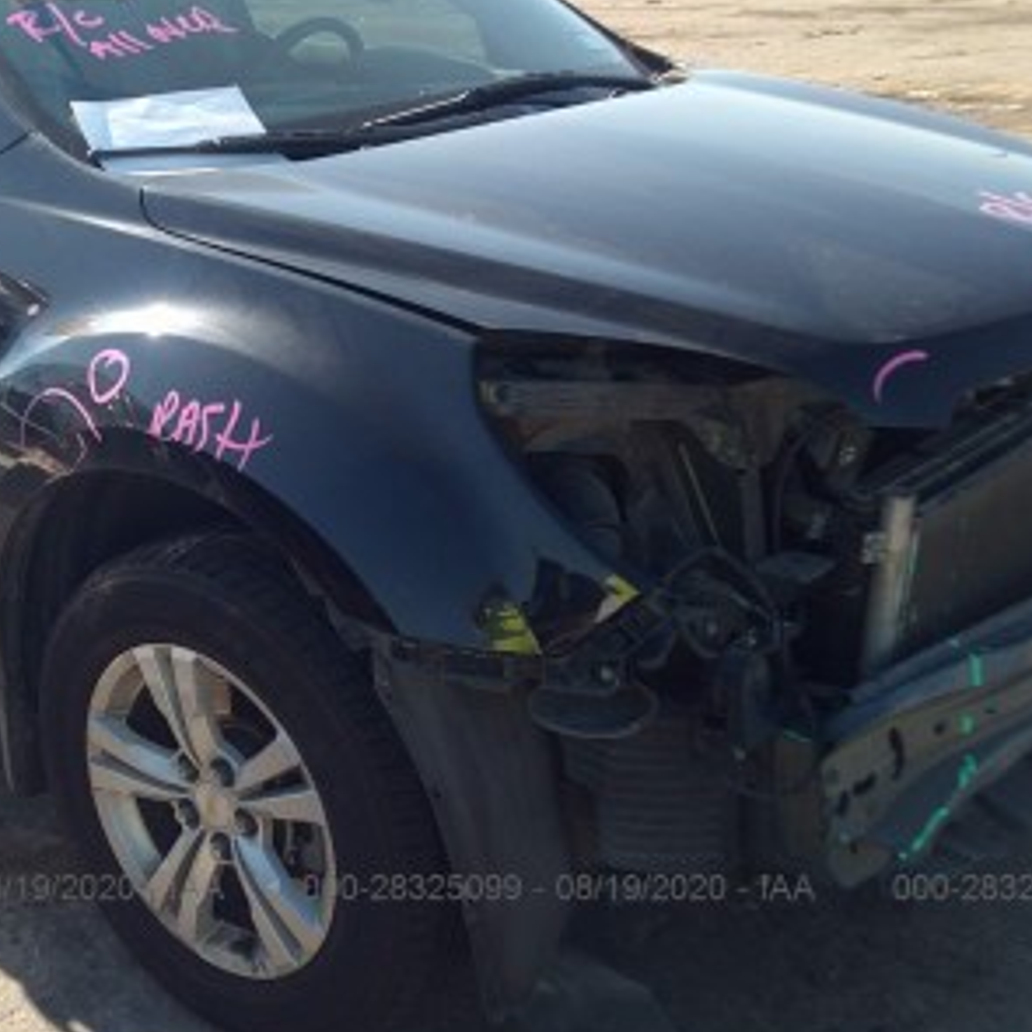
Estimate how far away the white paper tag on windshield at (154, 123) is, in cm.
285.2
